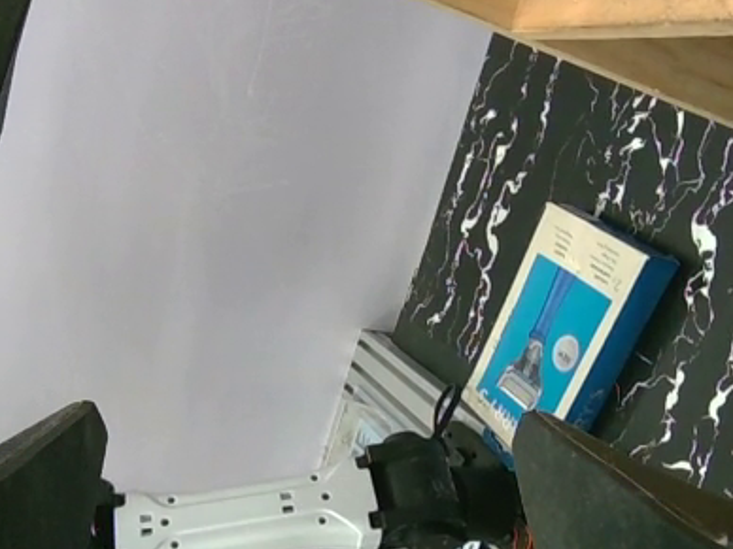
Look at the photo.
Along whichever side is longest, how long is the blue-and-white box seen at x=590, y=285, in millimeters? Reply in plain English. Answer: The physical length of the blue-and-white box seen at x=590, y=285 comes to roughly 193 mm.
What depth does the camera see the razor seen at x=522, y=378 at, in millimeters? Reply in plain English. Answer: Measured from the camera, the razor seen at x=522, y=378 is 605 mm away.
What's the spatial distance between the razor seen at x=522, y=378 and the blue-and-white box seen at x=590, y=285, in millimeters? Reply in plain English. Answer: The Euclidean distance from the razor seen at x=522, y=378 to the blue-and-white box seen at x=590, y=285 measures 98 mm.
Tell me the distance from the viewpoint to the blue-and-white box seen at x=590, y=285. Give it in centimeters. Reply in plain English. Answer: In camera coordinates, the blue-and-white box seen at x=590, y=285 has a depth of 55.1 cm.
